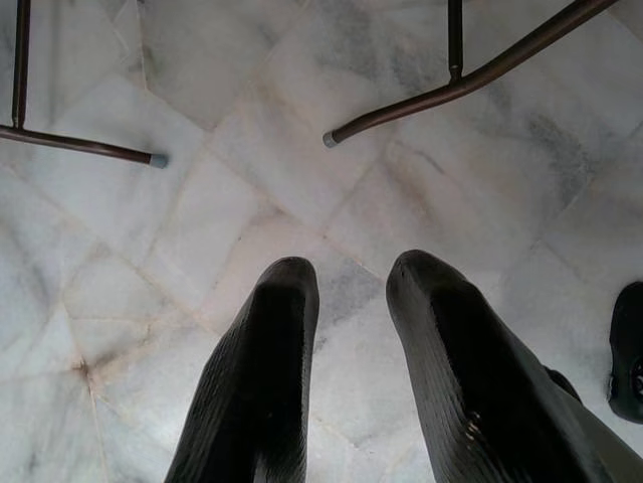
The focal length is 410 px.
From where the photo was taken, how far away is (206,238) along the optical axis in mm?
720

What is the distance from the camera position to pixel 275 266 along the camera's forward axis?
93 mm

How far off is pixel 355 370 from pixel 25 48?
2.600 ft

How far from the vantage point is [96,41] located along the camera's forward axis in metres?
0.83

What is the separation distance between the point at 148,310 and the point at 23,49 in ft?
1.66

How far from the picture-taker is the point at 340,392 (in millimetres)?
654

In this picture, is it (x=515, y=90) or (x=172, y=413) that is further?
(x=172, y=413)

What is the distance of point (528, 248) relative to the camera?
0.62 meters

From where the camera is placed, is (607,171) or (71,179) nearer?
(607,171)

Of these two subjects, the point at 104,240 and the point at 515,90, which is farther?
the point at 104,240

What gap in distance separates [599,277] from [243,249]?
0.55 metres

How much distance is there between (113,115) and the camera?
2.621 ft

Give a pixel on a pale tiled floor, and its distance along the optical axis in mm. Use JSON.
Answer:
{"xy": [200, 200], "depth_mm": 728}

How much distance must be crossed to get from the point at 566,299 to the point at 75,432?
0.88 m

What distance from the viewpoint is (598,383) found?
1.906ft

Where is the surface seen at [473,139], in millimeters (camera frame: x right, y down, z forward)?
(233, -158, 640)

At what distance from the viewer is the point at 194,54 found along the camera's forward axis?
76.6cm

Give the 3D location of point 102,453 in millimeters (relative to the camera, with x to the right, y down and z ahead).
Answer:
(-407, 391, 743)
